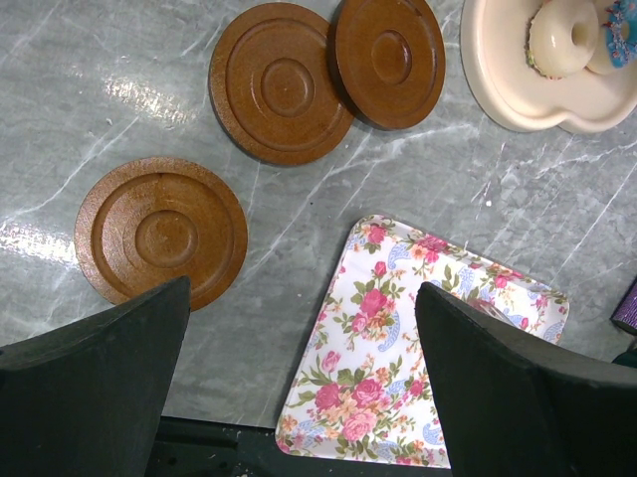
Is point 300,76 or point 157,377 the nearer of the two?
point 157,377

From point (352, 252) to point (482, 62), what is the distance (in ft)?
0.65

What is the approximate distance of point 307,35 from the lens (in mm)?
275

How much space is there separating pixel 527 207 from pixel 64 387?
1.402 ft

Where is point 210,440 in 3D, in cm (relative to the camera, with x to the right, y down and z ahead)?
(-8.5, 16.0, 30.9)

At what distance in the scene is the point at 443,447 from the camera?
410 mm

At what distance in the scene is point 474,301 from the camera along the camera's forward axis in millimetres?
390

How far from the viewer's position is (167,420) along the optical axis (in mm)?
295

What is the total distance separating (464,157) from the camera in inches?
14.16

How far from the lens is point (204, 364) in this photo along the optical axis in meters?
0.30

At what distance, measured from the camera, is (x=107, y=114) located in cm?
24.5

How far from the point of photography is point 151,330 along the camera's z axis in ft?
0.38

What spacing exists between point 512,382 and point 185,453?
296mm

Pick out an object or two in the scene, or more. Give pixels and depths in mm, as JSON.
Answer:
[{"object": "brown saucer", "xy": [160, 231], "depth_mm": 264}]

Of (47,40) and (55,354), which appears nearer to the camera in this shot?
(55,354)

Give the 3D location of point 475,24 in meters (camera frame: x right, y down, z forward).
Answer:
(0.133, -0.182, 0.323)

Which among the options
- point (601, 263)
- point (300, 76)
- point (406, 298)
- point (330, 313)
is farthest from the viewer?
point (601, 263)

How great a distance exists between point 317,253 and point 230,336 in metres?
0.09
